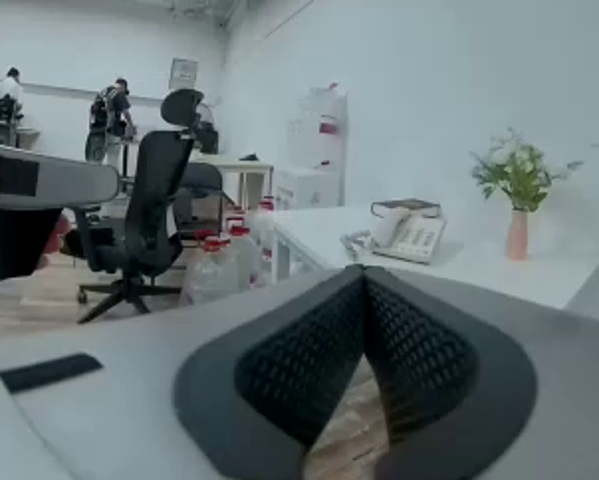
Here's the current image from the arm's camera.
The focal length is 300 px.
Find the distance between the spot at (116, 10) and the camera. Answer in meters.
Close to 4.014 m.
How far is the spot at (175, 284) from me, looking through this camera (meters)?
About 2.059 m.
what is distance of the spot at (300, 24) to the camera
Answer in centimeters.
Somewhere near 207.4 cm.
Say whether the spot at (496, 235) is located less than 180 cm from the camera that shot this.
Yes
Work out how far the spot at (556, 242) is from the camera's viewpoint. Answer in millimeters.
Roughly 705 mm.
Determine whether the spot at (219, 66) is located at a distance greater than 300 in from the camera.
No
